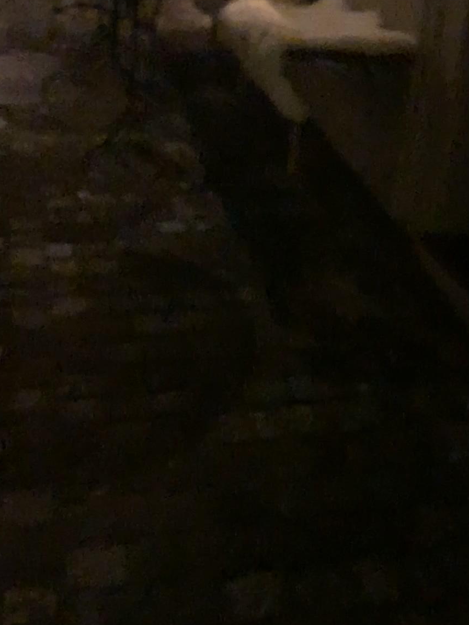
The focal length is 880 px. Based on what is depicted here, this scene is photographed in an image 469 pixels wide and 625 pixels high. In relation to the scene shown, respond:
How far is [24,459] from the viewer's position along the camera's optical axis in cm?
182

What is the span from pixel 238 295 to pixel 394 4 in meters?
1.09

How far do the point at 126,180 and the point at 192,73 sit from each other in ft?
4.16

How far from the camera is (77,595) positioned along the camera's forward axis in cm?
155

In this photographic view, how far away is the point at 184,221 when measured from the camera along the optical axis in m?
2.76

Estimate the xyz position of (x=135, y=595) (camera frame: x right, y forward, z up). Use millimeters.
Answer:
(-170, 1553, -481)

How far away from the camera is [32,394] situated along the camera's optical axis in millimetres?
2003

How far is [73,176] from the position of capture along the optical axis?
3.03 metres

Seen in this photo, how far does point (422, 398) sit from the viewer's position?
2032 mm

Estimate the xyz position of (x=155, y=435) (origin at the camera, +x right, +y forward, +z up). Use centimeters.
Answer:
(-17, 191, -26)

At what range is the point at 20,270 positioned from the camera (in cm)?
246

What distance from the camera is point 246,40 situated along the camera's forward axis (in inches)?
112

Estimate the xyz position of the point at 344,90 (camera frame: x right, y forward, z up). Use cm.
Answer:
(40, 315, 80)

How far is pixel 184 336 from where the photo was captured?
2.22m
